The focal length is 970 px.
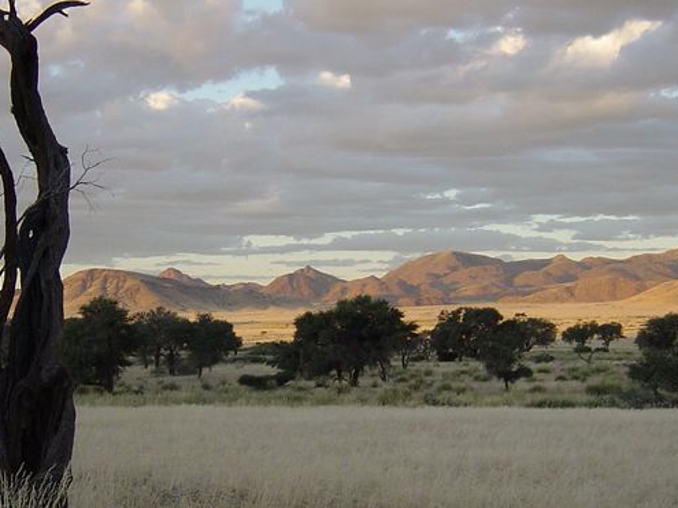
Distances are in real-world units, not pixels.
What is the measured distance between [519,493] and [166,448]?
6838mm

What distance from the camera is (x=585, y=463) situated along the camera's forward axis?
14.0m

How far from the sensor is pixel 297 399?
1484 inches

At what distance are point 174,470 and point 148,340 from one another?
45038 millimetres

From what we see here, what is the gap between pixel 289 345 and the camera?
2026 inches

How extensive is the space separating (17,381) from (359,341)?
127 feet

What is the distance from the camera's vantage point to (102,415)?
24779mm

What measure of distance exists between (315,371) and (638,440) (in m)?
30.0

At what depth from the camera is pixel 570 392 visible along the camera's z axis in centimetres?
4104

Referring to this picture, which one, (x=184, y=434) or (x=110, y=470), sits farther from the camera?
(x=184, y=434)

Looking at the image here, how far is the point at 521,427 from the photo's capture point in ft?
68.7

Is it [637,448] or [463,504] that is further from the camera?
[637,448]

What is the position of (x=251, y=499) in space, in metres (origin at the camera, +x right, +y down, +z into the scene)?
(-0.92, 2.58, 10.17)

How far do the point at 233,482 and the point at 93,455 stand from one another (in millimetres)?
3952

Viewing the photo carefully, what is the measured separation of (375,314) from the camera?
4697cm

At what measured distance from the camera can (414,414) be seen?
2564 centimetres

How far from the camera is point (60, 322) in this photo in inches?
335

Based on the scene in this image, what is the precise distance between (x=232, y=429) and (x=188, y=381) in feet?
107

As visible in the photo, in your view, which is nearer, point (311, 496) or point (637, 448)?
point (311, 496)

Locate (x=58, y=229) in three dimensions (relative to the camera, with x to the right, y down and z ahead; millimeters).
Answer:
(-2473, -212, 8600)

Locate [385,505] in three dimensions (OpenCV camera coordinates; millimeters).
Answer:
(488, 2638, 10078)

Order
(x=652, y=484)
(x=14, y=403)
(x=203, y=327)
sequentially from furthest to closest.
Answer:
1. (x=203, y=327)
2. (x=652, y=484)
3. (x=14, y=403)

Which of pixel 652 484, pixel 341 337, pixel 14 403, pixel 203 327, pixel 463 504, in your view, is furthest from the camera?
pixel 203 327
